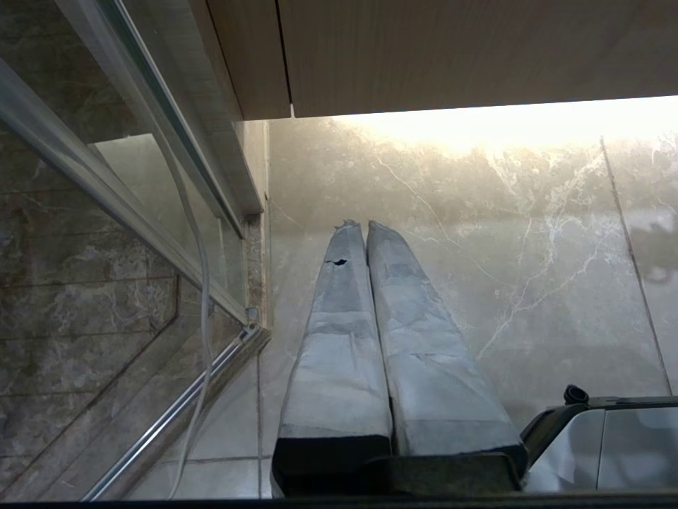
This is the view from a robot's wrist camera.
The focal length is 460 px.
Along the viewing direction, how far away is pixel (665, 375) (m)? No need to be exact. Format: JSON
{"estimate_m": 0.67}
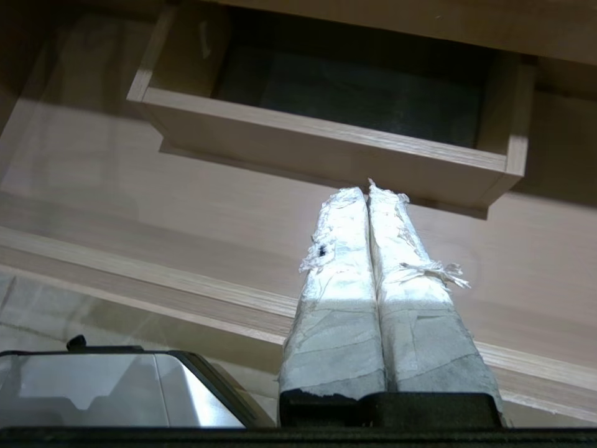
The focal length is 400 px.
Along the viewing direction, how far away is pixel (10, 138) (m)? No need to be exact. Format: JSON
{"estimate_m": 0.58}
